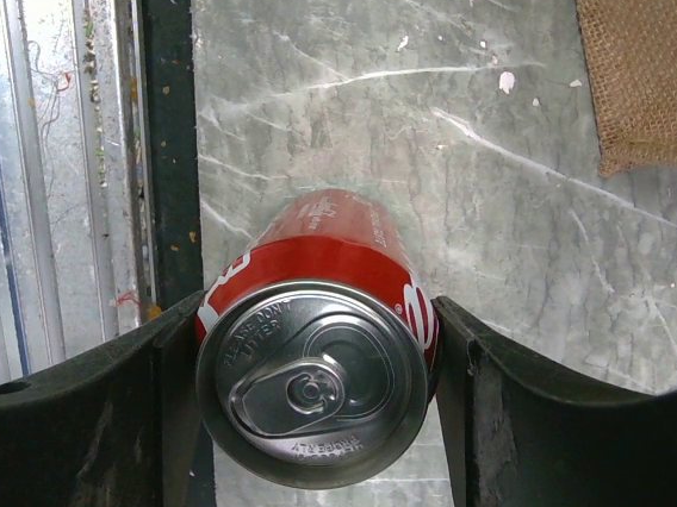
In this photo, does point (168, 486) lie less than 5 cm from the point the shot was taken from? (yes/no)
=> no
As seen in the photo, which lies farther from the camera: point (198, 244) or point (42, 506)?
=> point (198, 244)
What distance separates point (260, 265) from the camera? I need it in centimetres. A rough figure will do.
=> 11 cm
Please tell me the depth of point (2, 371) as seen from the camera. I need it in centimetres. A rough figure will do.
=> 24 cm
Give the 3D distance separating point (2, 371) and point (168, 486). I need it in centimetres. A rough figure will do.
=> 20 cm
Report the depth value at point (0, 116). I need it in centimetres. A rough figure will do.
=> 21 cm
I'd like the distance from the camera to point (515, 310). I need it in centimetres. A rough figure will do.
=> 22 cm
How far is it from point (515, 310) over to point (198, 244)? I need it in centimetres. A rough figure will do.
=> 15 cm
